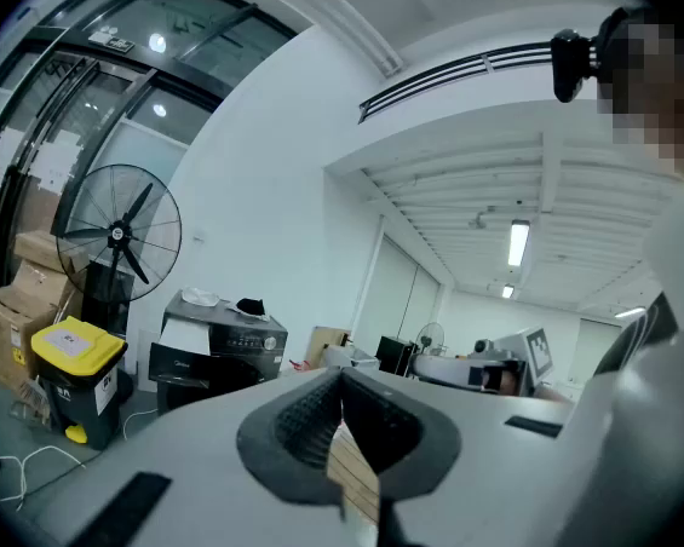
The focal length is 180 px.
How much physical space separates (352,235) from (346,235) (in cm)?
10.3

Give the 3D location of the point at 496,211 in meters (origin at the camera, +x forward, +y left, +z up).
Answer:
(1.746, -1.851, 0.749)

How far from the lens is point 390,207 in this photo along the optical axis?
8.273 ft

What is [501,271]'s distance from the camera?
3049mm

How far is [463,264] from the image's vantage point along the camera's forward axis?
3.591 m

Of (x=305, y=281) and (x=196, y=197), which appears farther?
(x=305, y=281)

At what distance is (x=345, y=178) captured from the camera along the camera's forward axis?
79.18 inches

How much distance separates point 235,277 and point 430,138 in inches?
75.00

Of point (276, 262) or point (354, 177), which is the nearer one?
point (276, 262)

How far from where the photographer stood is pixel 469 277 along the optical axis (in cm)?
412.8

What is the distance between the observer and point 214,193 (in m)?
1.202

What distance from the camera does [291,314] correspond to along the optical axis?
1.778 m

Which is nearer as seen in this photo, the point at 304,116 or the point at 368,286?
the point at 304,116

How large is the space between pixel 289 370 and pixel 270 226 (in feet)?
4.732

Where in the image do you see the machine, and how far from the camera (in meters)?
[213, 351], 0.673 meters

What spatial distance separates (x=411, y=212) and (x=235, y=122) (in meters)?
2.448

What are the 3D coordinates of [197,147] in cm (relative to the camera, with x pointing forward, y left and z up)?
(103.8, 112.5, 99.8)

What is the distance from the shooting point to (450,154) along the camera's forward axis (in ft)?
4.499
